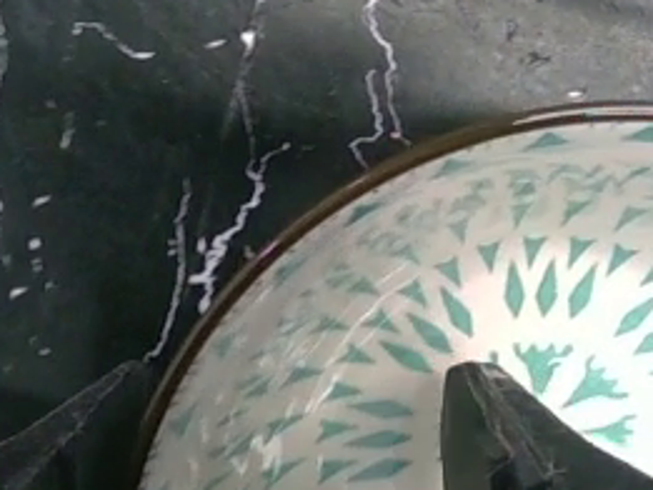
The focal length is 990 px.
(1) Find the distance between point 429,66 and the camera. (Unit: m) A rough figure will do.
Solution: 0.16
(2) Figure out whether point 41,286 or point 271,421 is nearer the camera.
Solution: point 271,421
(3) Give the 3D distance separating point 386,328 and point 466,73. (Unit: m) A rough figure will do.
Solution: 0.04
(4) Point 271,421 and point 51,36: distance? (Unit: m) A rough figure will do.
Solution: 0.07
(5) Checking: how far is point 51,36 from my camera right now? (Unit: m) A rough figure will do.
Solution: 0.16
